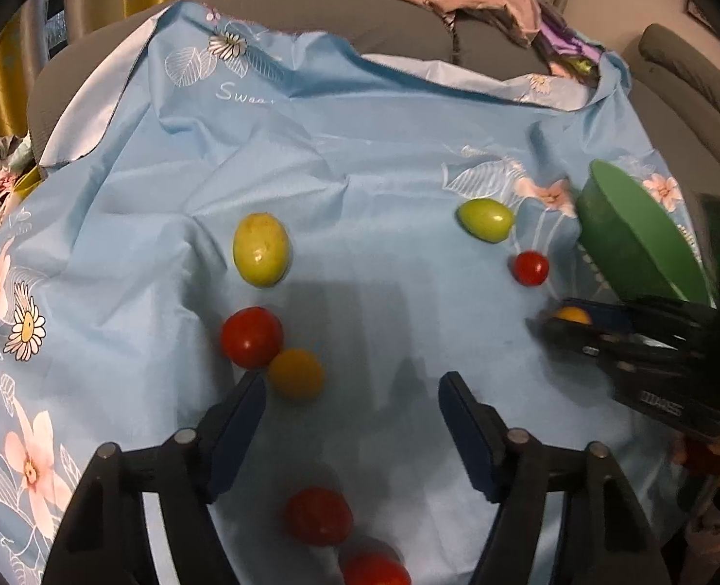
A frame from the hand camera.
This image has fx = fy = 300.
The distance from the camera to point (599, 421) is 14.2 cm.
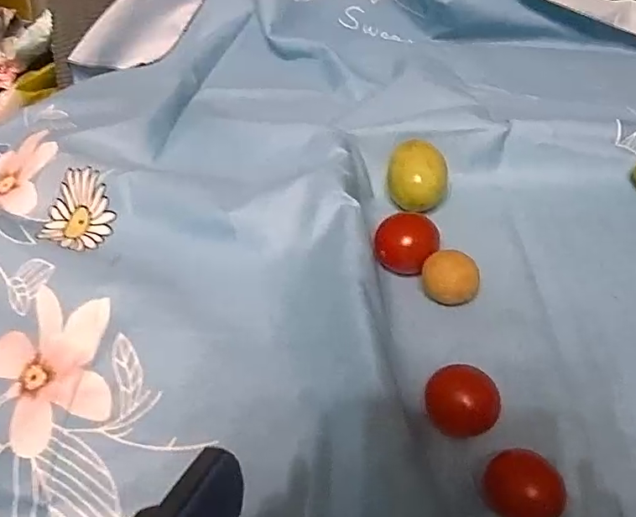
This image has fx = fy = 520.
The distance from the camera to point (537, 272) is 24.8 cm.
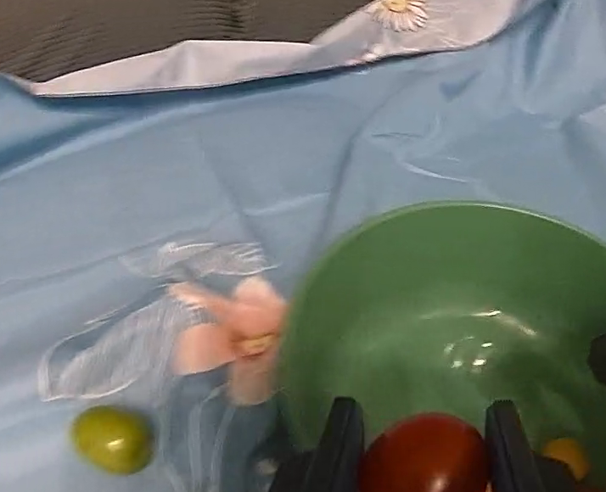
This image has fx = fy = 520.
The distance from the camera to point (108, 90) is 45.2 cm.
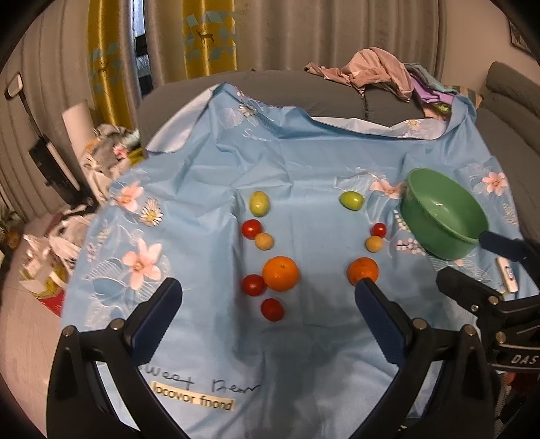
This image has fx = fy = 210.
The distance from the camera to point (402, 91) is 50.6 cm.
